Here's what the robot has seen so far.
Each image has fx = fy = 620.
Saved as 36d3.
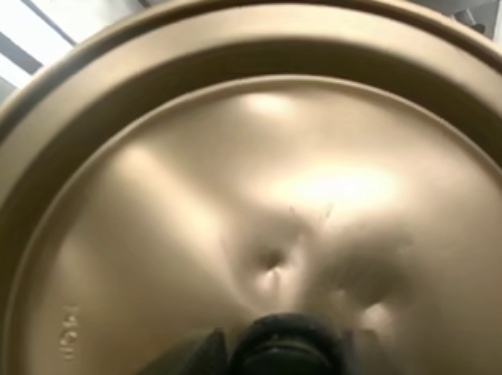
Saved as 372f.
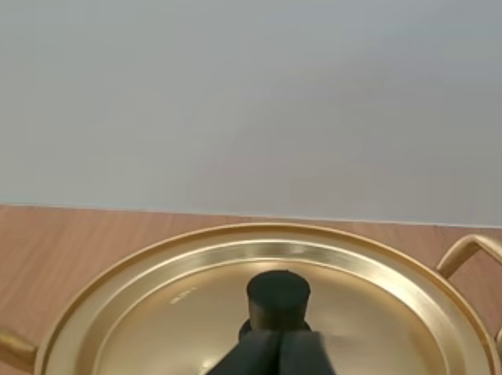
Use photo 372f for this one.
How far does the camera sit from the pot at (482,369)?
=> 8.6 inches
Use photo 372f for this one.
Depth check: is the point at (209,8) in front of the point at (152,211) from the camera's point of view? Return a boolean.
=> true
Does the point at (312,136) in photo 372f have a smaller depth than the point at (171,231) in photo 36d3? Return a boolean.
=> false
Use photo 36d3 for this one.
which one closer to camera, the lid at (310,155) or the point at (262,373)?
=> the point at (262,373)
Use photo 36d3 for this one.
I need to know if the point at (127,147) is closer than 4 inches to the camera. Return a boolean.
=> false
